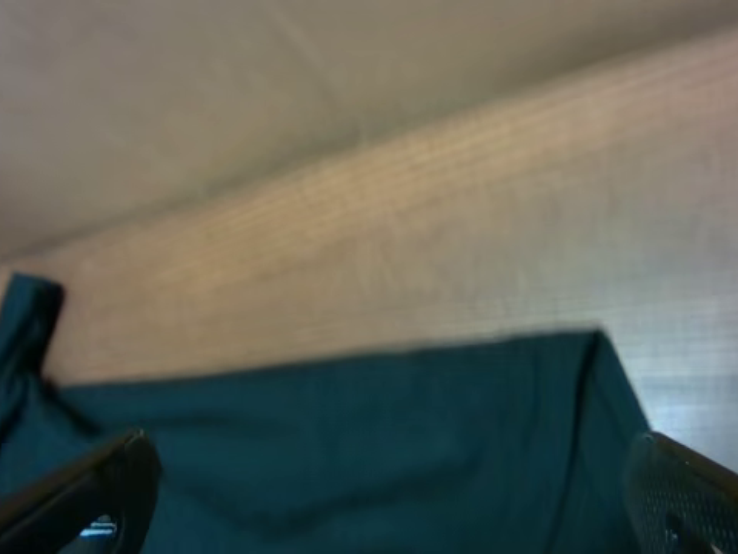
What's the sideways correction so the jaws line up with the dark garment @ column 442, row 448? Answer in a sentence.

The side-to-side move that centers the gripper on the dark garment @ column 442, row 448 is 2.3 cm to the right.

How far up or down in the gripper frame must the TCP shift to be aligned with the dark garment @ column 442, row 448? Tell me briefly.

It's 9.4 cm down.

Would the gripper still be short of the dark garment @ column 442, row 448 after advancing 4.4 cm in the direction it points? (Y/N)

Y

